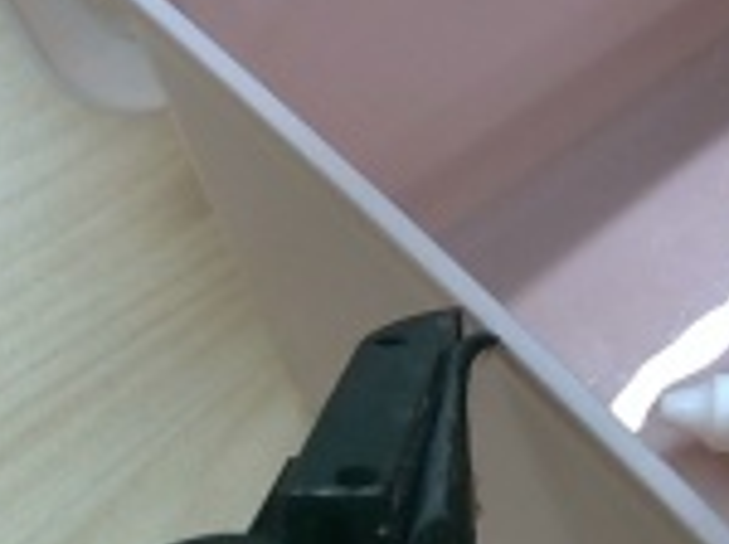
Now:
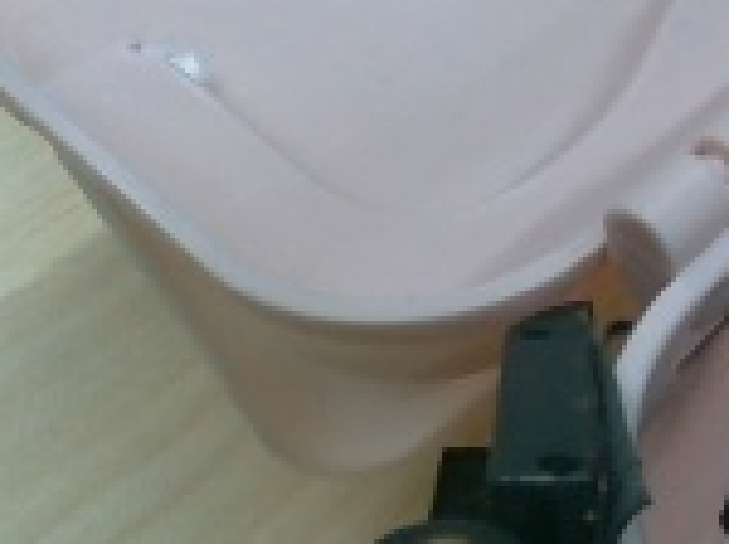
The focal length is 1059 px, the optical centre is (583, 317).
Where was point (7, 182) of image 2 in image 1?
out of view
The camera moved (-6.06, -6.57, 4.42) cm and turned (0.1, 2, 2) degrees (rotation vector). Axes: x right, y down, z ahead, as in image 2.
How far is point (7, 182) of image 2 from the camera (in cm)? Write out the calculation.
Same point in image 1: out of view, so can't triangulate
Depth ≈ 25.3 cm
